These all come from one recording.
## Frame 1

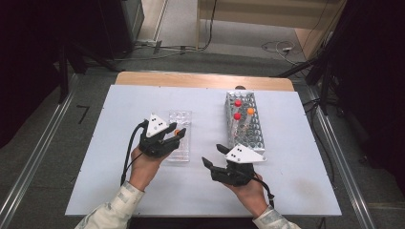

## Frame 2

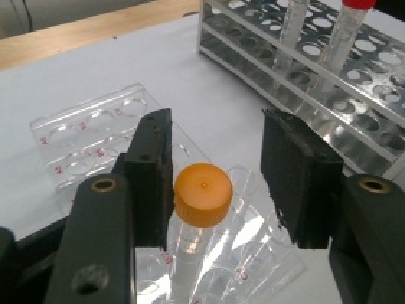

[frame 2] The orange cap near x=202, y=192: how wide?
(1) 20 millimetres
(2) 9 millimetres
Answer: 1
